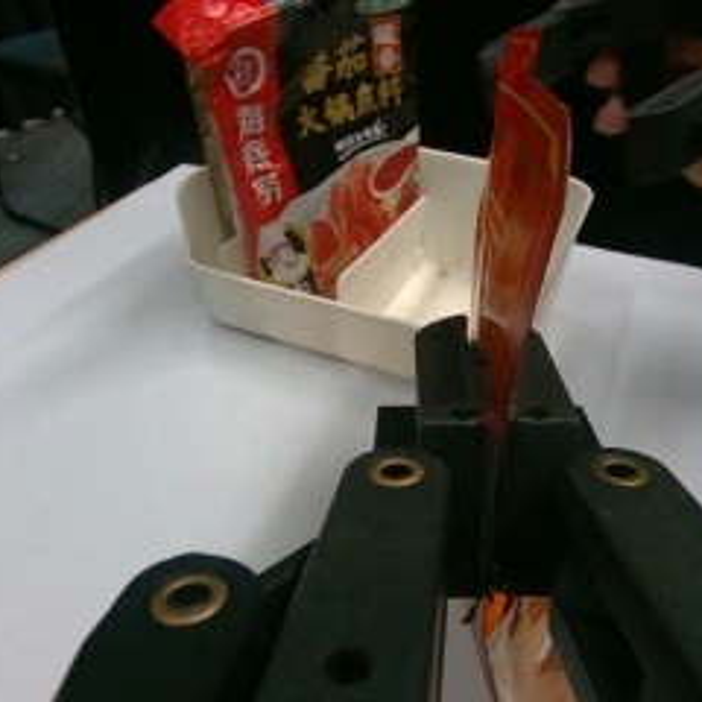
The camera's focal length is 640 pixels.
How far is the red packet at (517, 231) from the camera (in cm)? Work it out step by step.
Real size ≈ 4.3 cm
Edges: (490, 431), (538, 83)
Size in the image = sqrt((538 - 490)^2 + (431 - 83)^2) = 351 px
Depth = focal length * real size / size in the image = 640 * 4.3 / 351 = 7.8 cm
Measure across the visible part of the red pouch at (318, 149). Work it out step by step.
Real size ≈ 12.9 cm
Edges: (209, 149), (416, 149)
Size in the image = 416 - 209 = 207 px
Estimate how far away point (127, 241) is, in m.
0.505
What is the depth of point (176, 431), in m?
0.350
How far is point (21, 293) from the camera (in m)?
0.446
